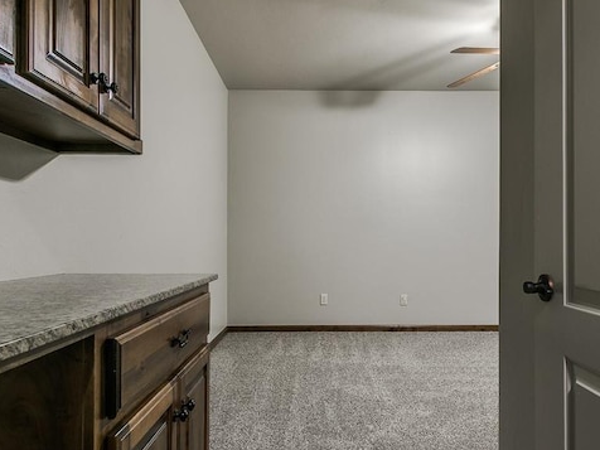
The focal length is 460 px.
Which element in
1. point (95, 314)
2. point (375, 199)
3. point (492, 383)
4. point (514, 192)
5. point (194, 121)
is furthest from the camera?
point (375, 199)

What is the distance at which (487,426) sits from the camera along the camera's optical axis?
233 cm

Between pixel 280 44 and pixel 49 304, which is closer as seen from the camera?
pixel 49 304

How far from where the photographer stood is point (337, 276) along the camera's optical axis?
4.97 meters

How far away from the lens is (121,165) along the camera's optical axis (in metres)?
2.28

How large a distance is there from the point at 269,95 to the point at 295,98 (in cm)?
29

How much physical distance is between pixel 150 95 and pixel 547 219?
227cm

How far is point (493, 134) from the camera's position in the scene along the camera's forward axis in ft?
16.2

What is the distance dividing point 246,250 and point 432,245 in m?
2.05

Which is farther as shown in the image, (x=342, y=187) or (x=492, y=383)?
(x=342, y=187)

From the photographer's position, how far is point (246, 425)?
95.4 inches

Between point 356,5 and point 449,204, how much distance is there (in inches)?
101

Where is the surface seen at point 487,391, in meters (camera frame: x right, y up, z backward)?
(1.23, -1.09, -2.89)

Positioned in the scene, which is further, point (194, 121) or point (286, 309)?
point (286, 309)

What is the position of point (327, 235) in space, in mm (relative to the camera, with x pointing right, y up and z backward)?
(303, -112, -4987)

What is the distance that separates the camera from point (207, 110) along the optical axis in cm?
412

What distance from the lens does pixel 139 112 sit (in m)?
1.70

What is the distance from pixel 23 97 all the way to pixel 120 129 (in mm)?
478

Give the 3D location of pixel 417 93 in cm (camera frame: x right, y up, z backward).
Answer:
(131, 145, -500)

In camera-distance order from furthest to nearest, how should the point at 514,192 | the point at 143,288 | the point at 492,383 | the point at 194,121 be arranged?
the point at 194,121 > the point at 492,383 > the point at 514,192 > the point at 143,288

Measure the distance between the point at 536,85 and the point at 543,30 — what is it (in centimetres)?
13

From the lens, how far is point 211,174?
4.27m

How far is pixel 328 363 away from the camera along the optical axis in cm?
365
